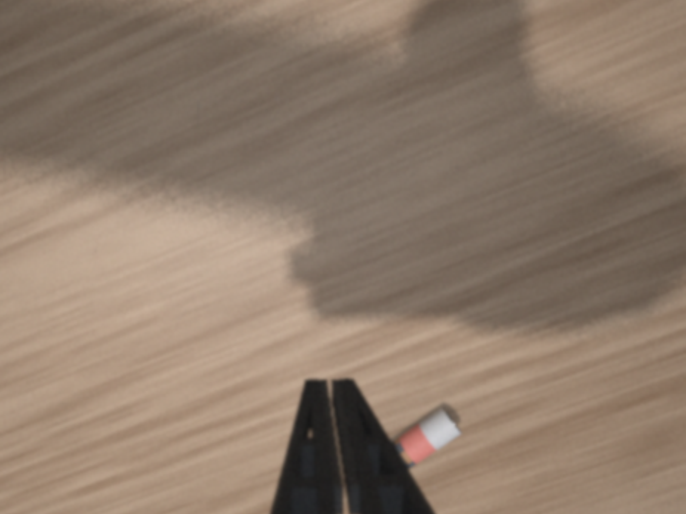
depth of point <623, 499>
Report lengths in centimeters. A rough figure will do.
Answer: 27
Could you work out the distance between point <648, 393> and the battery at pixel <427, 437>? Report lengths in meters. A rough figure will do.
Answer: 0.11
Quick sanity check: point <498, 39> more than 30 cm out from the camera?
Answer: No.
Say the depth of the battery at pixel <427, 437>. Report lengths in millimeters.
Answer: 235
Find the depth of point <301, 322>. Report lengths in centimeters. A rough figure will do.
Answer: 23
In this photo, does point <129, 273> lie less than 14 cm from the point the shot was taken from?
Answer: No.
